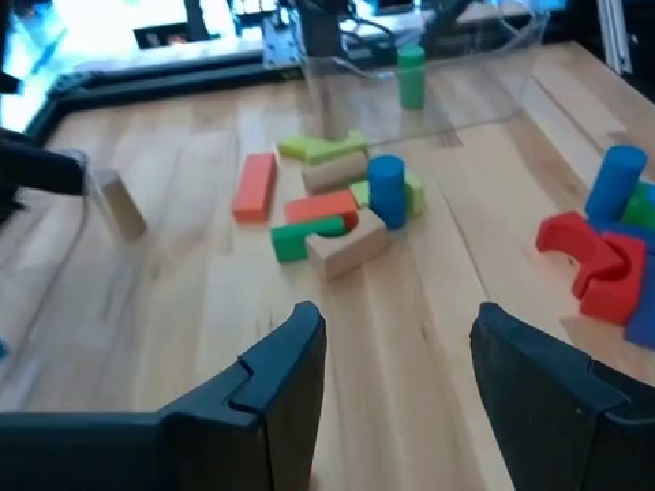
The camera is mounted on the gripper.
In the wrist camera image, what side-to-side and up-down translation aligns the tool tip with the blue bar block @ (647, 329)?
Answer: right by 181mm, then down by 92mm
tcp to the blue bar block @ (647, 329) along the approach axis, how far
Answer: around 157mm
